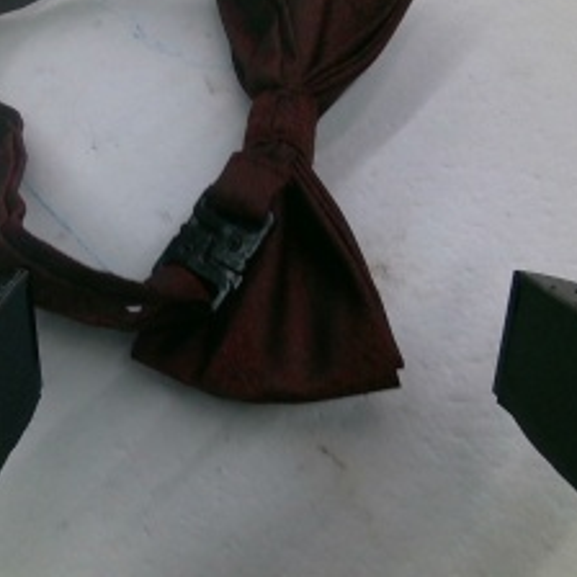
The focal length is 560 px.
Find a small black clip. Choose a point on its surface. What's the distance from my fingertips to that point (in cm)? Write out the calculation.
Where the fingertips would meet: pixel (258, 304), depth ≈ 11.4 cm
Small black clip: pixel (212, 248), depth ≈ 11.6 cm
Forward = object depth - fingertip depth = 11.6 - 11.4 = 0.2 cm
Right of the fingertips ≈ -0.9 cm
Down from the fingertips ≈ -1.1 cm
Straight-line distance = √(forward² + right² + down²) = √(0.2² + (-0.9)² + (-1.1)²) = 1.4 cm
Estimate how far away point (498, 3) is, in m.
0.15
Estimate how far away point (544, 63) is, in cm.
14.1
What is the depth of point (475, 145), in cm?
13.7
